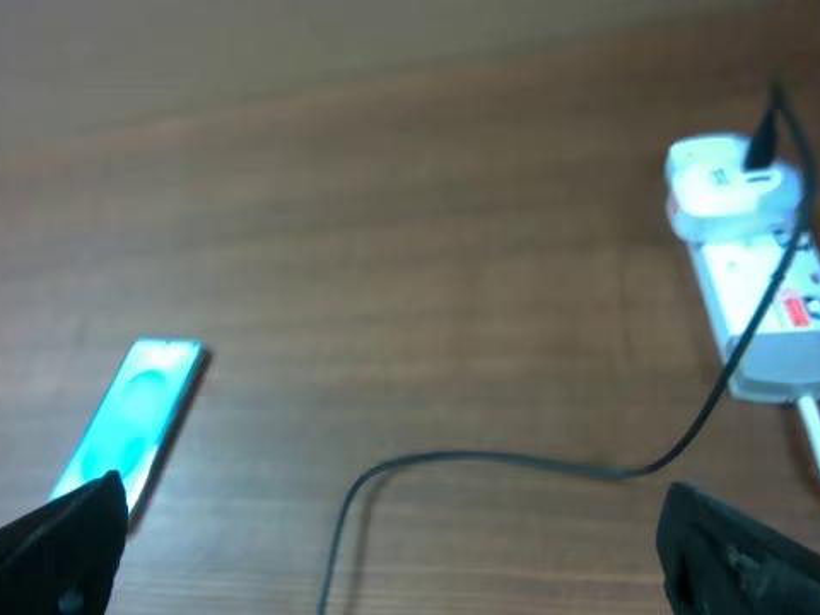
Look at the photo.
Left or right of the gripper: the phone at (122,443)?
Left
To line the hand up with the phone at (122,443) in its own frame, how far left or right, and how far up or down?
7.6 inches to the left / 7.0 inches down
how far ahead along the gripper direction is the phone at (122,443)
9.5 inches
